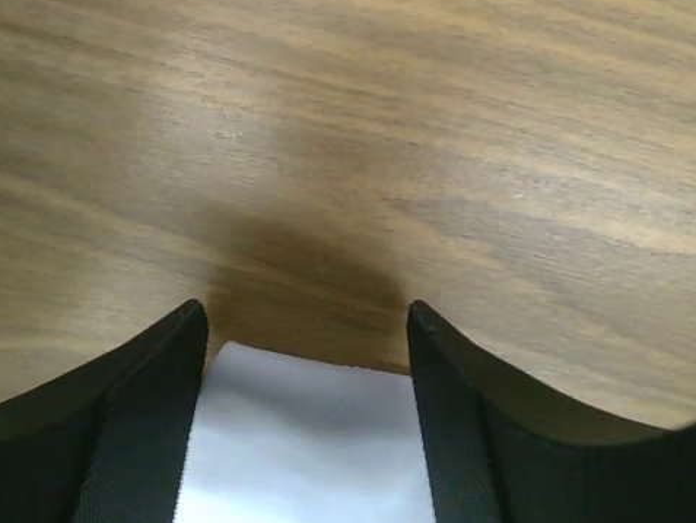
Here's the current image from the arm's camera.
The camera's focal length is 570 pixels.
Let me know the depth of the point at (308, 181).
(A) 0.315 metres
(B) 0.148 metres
B
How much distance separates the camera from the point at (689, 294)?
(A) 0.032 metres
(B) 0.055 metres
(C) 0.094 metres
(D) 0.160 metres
D
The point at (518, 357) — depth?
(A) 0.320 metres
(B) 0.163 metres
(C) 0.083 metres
B
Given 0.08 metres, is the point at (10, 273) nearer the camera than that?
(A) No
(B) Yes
A
